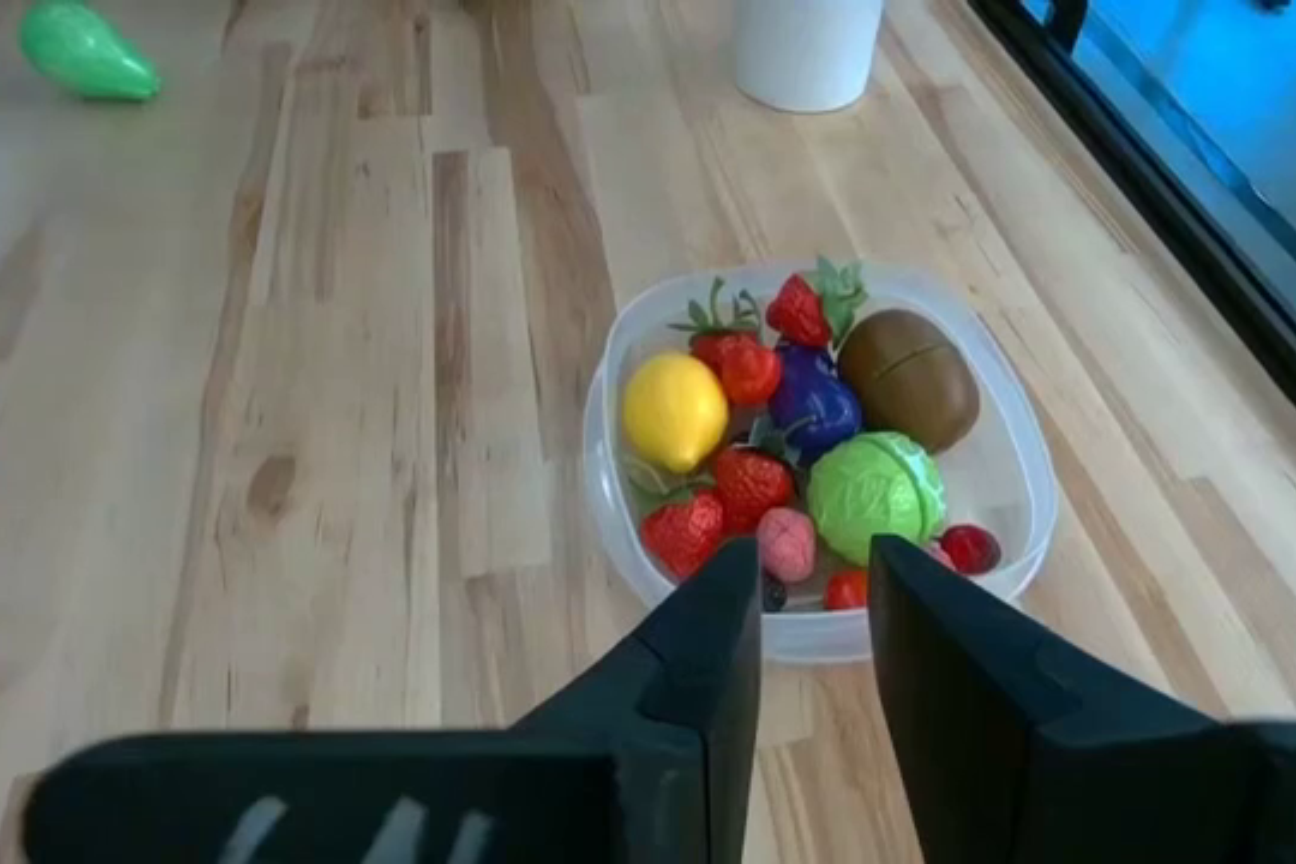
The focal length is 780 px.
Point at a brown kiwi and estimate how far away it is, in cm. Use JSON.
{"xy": [908, 380], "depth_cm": 31.1}
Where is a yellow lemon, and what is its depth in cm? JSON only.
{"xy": [673, 411], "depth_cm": 30.5}
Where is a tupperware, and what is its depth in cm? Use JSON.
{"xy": [1021, 462], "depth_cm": 35.4}
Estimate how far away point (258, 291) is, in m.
0.380
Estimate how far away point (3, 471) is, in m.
0.311
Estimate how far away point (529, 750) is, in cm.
3.5
